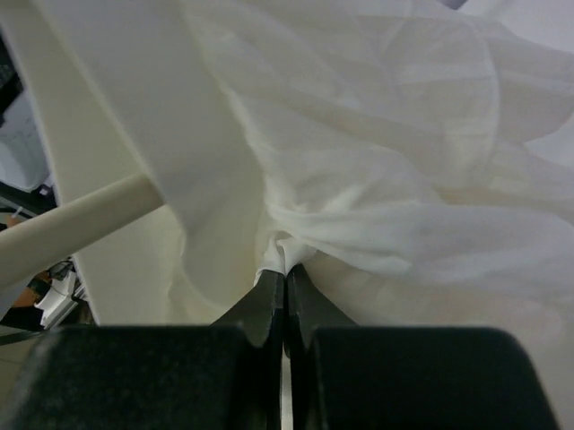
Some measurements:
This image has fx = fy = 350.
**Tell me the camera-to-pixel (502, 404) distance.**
30 mm

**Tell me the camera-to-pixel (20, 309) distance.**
1346 mm

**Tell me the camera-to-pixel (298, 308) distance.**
91 mm

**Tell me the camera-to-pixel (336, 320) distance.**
83 mm

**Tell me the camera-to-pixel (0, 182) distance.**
396 mm

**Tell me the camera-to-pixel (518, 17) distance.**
649 mm

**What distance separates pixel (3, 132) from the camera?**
273 mm

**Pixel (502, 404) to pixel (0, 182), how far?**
510 mm

